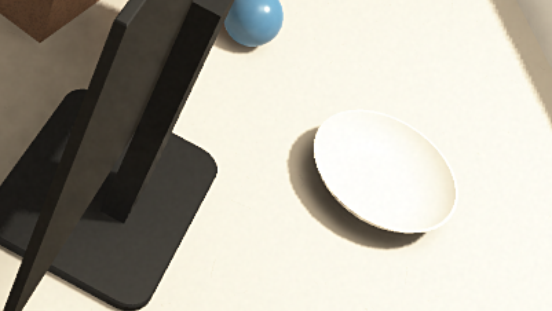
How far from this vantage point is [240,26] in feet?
4.26

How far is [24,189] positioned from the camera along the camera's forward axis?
1081 millimetres

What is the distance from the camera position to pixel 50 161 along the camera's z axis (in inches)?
43.85

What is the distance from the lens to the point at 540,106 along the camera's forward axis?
4.809ft

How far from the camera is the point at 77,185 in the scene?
80.8cm

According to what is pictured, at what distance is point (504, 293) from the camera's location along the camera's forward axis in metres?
1.24
